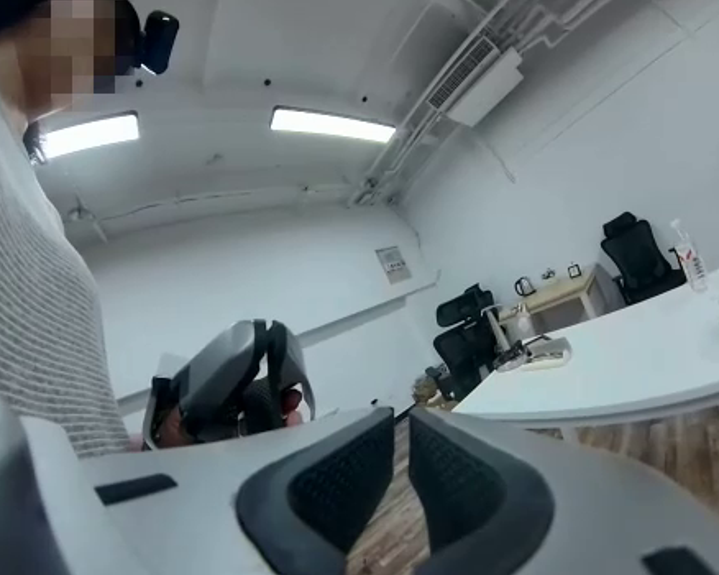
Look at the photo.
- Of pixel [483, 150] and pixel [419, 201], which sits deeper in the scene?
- Pixel [419, 201] is further.
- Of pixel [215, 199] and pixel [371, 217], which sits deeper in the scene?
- Pixel [371, 217] is further.
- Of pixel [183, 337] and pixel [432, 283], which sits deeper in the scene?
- Pixel [432, 283] is further.
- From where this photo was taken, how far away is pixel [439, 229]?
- About 11.7 ft.
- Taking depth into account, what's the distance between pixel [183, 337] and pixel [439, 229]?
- Straight line: 11.5 ft.
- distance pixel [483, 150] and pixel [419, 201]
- About 4.3 ft.
